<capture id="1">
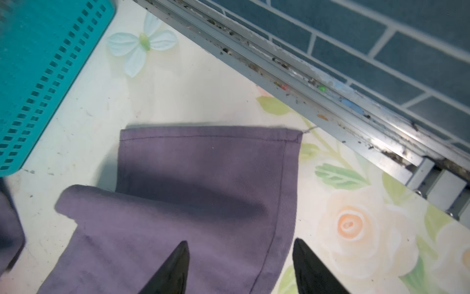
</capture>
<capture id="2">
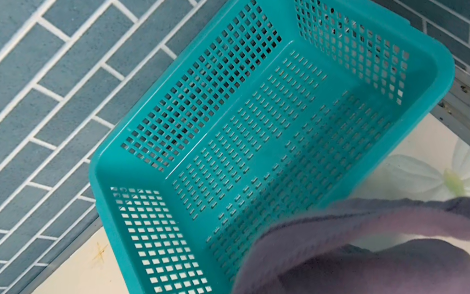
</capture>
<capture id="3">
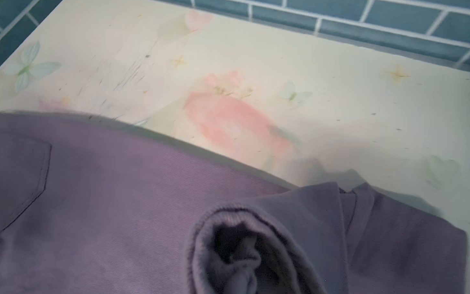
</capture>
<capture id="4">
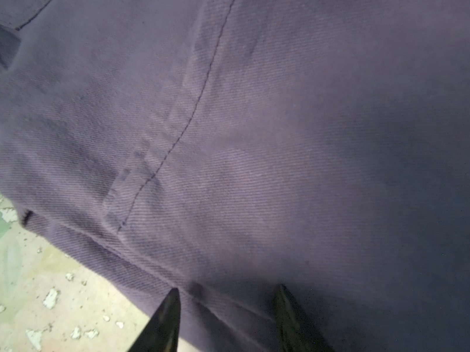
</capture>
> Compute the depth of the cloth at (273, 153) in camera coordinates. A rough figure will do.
97 mm
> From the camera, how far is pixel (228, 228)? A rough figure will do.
95 mm
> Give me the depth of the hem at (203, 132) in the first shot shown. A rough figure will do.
200 mm
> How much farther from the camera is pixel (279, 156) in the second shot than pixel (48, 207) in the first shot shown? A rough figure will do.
208 mm
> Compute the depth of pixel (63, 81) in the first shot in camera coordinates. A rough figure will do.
232 mm
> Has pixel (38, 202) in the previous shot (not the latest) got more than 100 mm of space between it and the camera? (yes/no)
yes
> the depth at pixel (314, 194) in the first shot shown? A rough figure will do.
170 mm
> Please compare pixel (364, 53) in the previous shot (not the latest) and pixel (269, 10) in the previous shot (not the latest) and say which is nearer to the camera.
pixel (364, 53) in the previous shot (not the latest)
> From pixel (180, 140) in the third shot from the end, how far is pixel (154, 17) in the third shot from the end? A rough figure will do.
166 mm
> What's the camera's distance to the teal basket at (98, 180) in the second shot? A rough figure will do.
420 mm
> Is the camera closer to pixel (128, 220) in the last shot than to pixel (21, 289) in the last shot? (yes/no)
yes
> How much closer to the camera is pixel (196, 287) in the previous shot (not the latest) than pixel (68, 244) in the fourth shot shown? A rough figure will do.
27 mm
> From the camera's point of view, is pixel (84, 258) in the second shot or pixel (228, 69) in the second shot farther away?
pixel (84, 258) in the second shot
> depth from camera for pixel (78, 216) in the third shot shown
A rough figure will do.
254 mm
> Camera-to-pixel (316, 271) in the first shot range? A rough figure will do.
69 mm
